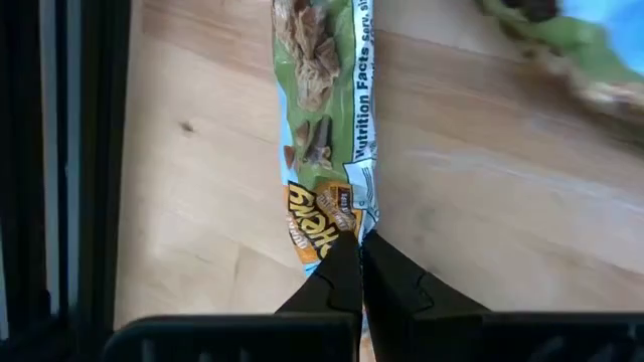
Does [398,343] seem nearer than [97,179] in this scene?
Yes

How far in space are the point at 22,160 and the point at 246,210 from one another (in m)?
0.123

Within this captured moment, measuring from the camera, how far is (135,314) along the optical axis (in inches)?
7.60

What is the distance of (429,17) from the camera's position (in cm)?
10.5

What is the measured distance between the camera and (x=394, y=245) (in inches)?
4.94

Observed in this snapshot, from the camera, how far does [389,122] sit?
117 millimetres

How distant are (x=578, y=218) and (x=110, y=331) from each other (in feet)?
0.761

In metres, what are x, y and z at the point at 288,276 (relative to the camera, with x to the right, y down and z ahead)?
(-0.017, 0.042, 0.148)

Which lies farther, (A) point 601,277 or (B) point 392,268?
(A) point 601,277

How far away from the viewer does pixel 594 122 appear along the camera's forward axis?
9.1 centimetres

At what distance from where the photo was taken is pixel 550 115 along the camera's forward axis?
0.097m

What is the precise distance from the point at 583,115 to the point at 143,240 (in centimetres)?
20.2

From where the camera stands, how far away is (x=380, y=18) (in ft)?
0.363

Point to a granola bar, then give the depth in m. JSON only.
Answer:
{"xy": [327, 121], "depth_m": 0.106}

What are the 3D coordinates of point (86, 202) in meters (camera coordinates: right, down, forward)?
(-0.122, 0.009, 0.165)

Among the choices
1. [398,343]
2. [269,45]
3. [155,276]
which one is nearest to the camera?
[398,343]

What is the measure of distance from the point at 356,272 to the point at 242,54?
10.2 cm

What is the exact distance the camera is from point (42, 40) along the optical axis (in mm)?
143
